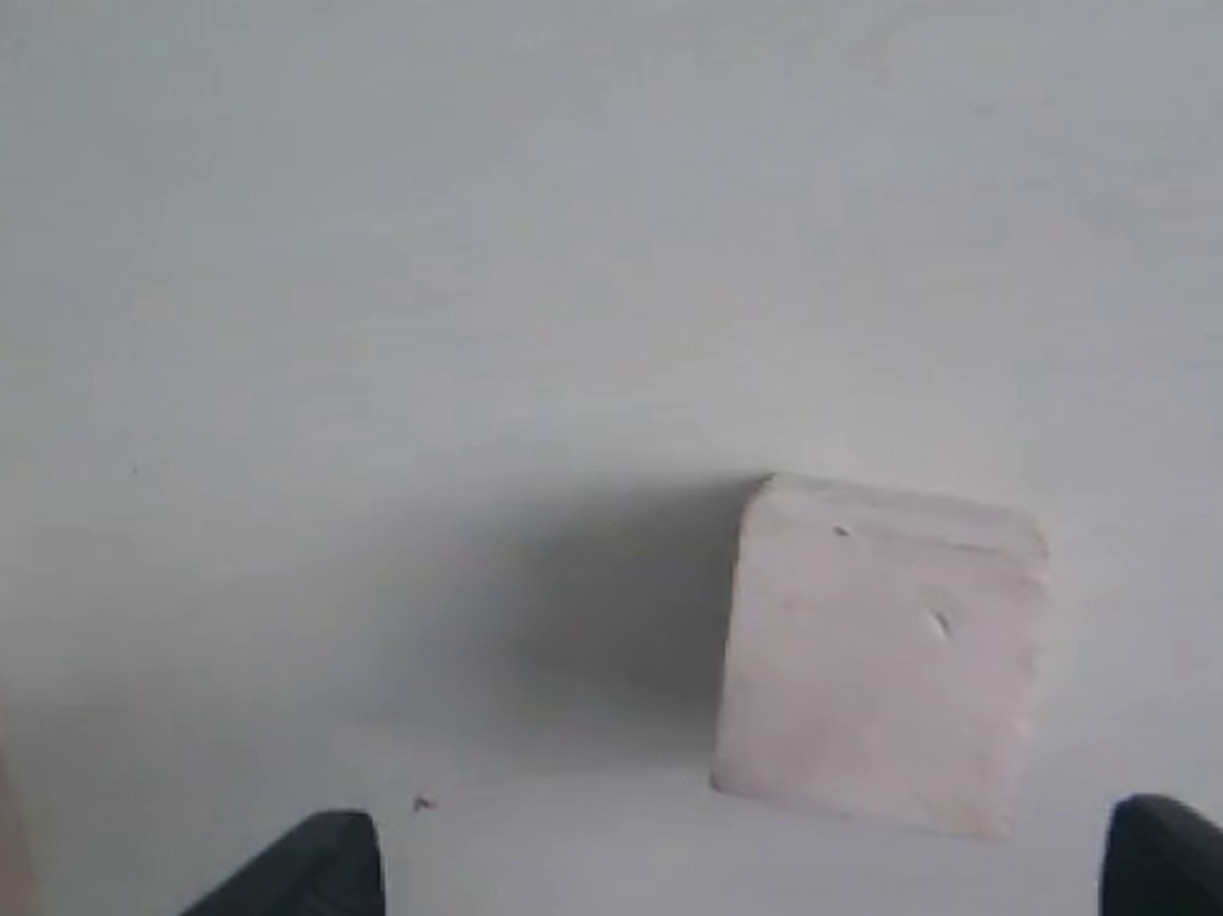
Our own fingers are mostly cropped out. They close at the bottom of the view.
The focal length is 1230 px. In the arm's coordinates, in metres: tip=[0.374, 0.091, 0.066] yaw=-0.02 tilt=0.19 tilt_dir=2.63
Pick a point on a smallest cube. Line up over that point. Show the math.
Smallest cube: pixel (886, 606)
Spot straight below the gripper: (793, 719)
Gap right in the picture ~ 0.011 m
Gap up in the picture ~ 0.016 m
Picture right, in the arm's axes = (cos(yaw), sin(yaw)) = (cos(-0.02), sin(-0.02)) = (1.000, -0.020)
Picture up, in the arm's axes = (-sin(yaw), cos(yaw)) = (0.020, 1.000)
Move = gap right * picture right + gap up * picture up = 0.011 * (1.000, -0.020) + 0.016 * (0.020, 1.000) = (0.011, 0.016) m
New position = tip + move = (0.374, 0.091) + (0.011, 0.016) = (0.385, 0.107) m
Length of the move = sqrt(0.011**2 + 0.016**2) = 0.019 m
Already lined up (within 0.02 m)? 0.019 < 0.02, so yes
